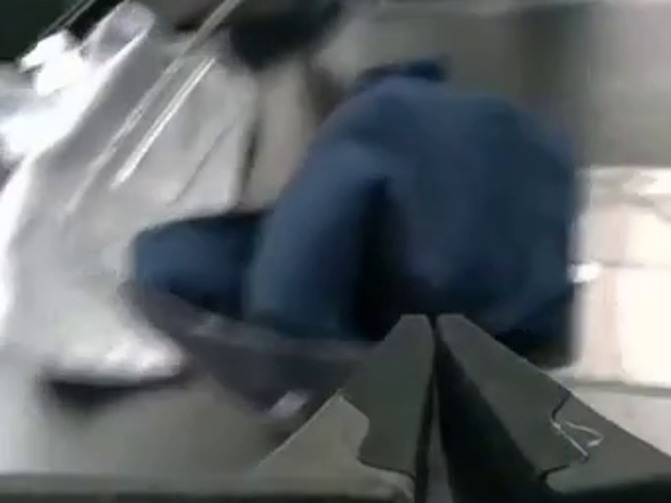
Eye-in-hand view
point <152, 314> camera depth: 7.4 inches
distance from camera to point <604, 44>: 13.7 inches
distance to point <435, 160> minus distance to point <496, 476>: 6.1 inches
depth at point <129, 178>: 13.6 inches
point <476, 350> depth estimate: 3.5 inches
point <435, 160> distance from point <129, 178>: 7.4 inches
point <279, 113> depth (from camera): 15.4 inches
